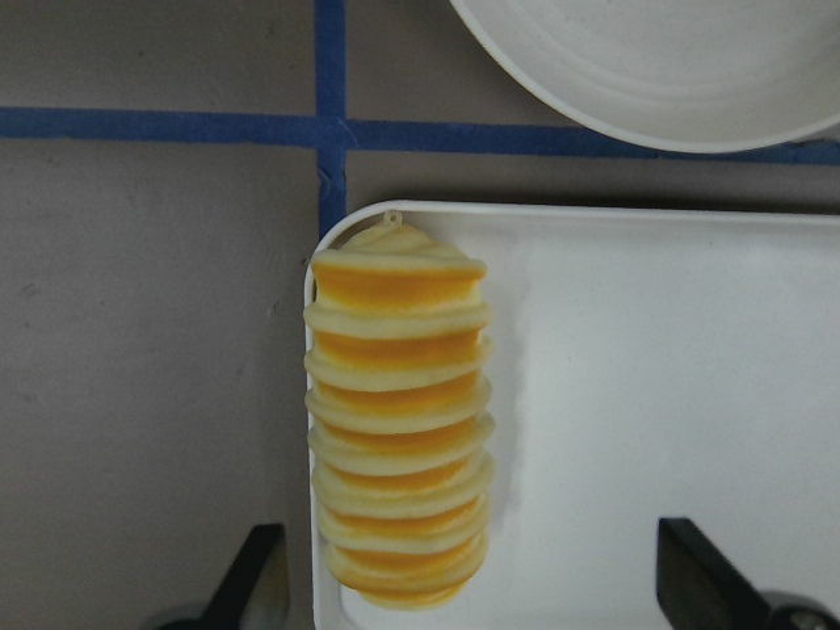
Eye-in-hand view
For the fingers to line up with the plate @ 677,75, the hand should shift 7.2 cm to the right.
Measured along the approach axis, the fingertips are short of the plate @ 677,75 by 5.6 cm.
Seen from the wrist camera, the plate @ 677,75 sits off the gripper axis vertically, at 13.1 cm up.
